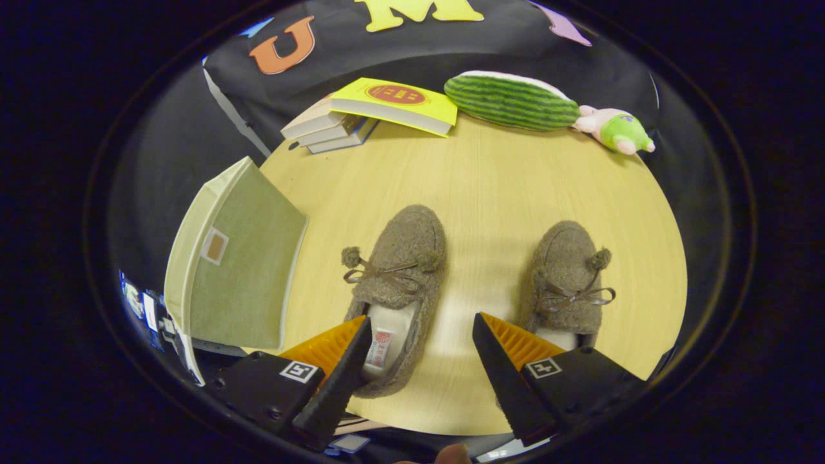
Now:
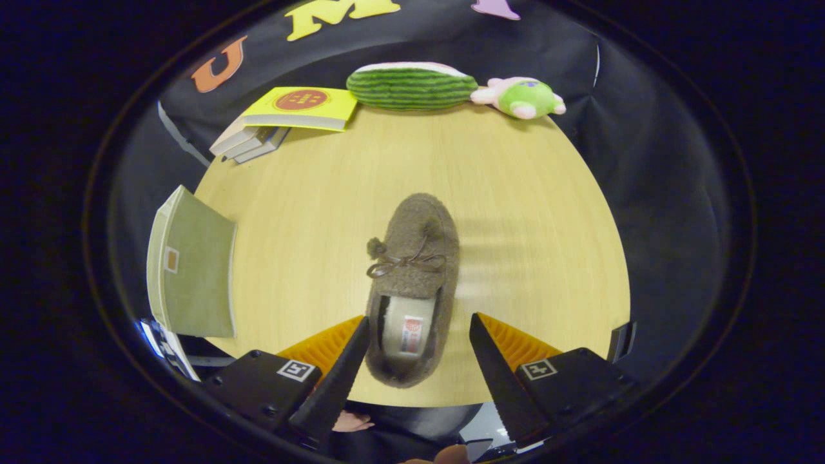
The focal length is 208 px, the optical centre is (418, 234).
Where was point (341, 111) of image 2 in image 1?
[444, 114]
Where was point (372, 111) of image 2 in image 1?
[473, 122]
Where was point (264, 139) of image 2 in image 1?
[350, 130]
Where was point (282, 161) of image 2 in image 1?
[371, 158]
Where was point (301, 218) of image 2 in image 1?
hidden
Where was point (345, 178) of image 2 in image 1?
[464, 189]
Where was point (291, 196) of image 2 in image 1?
[390, 198]
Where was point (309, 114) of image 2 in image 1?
[412, 110]
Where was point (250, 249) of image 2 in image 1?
[324, 254]
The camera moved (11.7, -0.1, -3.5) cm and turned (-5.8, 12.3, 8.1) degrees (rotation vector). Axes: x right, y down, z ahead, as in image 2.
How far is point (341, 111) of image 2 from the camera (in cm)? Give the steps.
Match in image 1: (444, 114)
Lens distortion: too large to triangulate
Estimated depth ≈ 36.6 cm
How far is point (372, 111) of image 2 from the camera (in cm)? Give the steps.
Match in image 1: (473, 122)
Lens distortion: too large to triangulate
Estimated depth ≈ 43.1 cm
